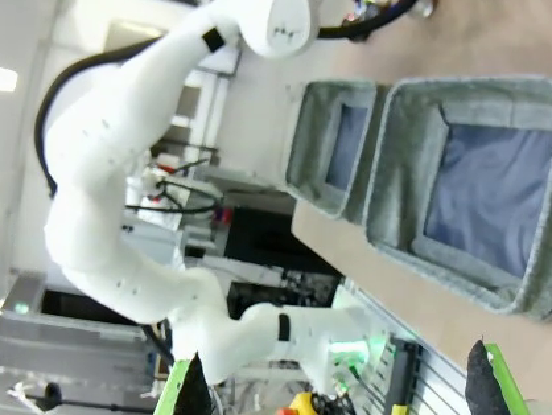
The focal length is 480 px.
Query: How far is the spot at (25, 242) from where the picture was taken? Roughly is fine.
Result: Estimated at 545 cm.
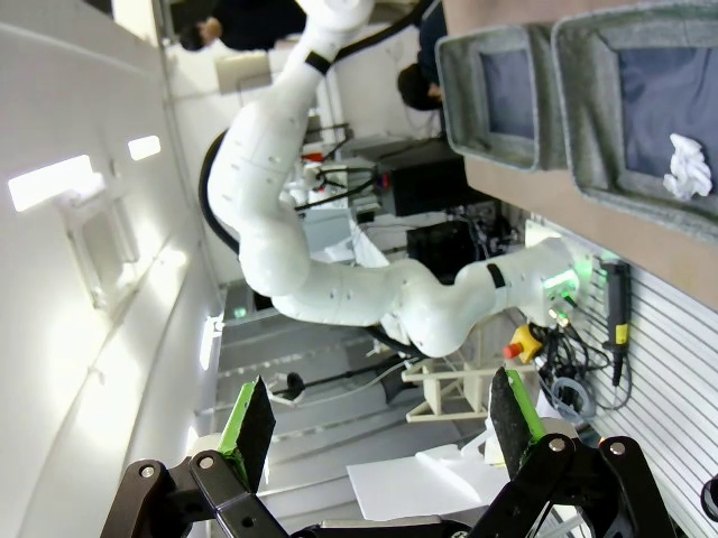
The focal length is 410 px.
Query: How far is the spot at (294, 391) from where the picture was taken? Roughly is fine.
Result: Estimated at 205 cm.
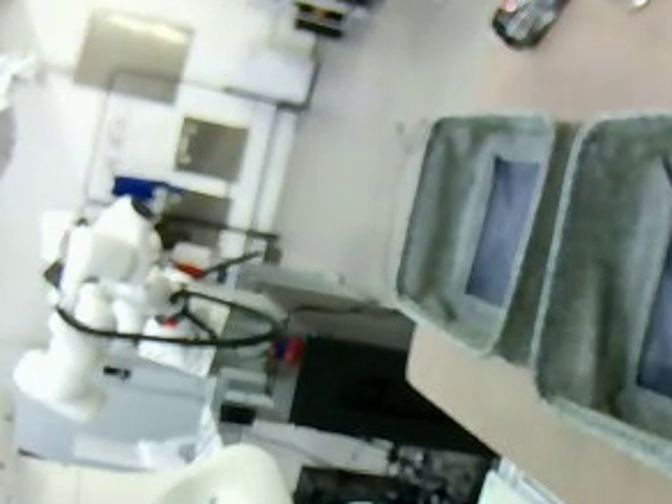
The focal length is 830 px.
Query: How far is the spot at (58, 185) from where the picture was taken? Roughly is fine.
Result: Estimated at 553 cm.
